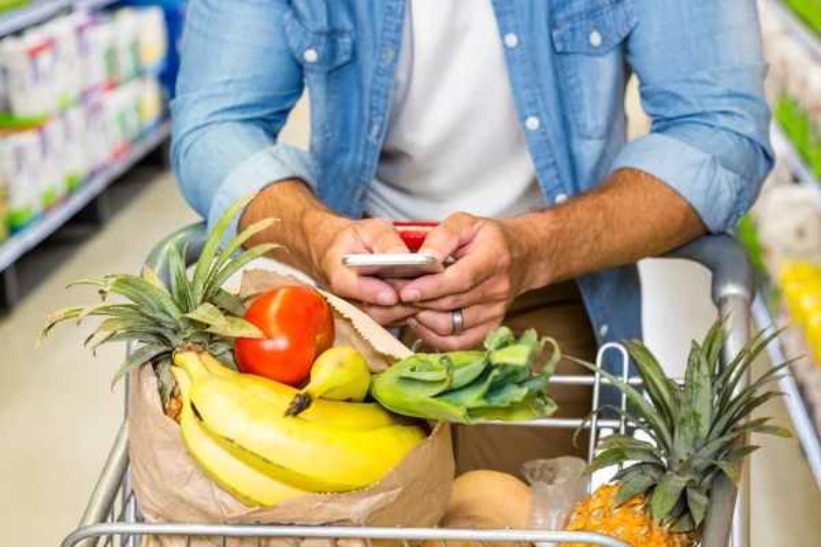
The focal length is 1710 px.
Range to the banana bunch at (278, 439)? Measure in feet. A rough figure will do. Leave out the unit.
5
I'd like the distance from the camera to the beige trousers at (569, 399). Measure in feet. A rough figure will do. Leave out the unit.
8
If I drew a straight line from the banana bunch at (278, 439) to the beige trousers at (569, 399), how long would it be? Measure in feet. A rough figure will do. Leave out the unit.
3
